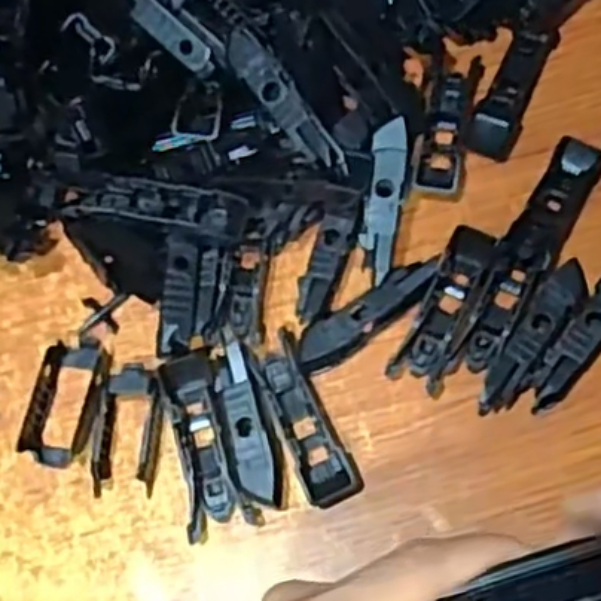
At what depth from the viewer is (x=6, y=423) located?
1.195 ft

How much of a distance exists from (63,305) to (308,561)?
14.4 centimetres

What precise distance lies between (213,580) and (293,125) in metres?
0.169

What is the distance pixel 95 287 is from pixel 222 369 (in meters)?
0.072

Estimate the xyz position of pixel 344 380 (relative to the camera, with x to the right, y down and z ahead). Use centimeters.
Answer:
(1.7, 3.1, 35.7)

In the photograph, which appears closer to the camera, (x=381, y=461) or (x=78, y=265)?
(x=381, y=461)

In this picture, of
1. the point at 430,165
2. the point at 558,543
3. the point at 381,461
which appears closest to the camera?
the point at 558,543

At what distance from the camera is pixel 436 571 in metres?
0.247

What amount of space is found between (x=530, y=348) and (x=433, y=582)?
119 millimetres

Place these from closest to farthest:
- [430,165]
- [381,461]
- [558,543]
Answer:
[558,543] → [381,461] → [430,165]

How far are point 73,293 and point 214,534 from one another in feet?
0.380

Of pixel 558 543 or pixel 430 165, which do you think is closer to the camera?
pixel 558 543

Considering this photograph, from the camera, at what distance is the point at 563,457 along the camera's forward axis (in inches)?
13.21

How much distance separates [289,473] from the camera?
1.127 feet

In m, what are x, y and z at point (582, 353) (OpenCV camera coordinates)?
(0.103, 0.019, 0.331)

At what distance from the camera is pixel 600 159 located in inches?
14.55

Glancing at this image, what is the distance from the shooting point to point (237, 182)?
1.193 ft

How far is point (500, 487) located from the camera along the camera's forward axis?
1.097 ft

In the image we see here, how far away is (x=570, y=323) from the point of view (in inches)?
13.43

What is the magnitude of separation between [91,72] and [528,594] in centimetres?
23.3

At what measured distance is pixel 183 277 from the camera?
0.357m

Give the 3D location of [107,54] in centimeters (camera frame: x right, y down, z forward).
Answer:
(-6.9, -8.9, 34.1)

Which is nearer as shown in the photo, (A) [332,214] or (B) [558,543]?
(B) [558,543]
